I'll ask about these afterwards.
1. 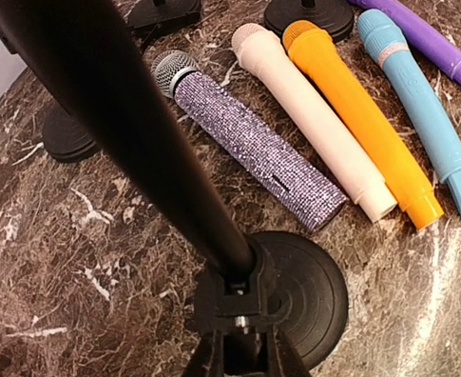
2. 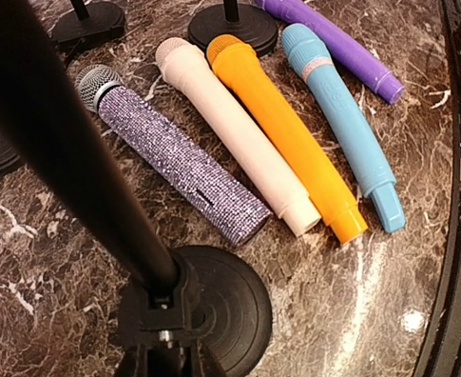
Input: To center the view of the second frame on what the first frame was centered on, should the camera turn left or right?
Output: left
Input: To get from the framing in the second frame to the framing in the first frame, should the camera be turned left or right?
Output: left
